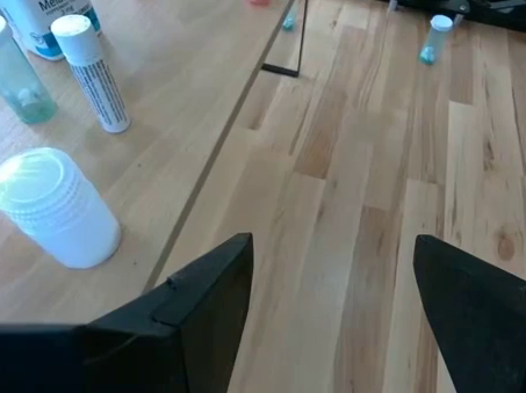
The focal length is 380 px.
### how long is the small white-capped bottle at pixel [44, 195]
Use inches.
It's 2.5 in long.

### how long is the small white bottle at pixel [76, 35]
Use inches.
It's 2.8 in long.

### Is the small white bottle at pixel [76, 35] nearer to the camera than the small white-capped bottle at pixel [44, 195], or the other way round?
The small white-capped bottle is in front.

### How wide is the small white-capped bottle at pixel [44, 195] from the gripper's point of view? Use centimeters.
3.3 cm

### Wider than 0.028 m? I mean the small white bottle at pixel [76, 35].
no

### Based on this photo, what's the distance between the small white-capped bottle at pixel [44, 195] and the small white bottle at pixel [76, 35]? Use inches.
approx 3.3 in

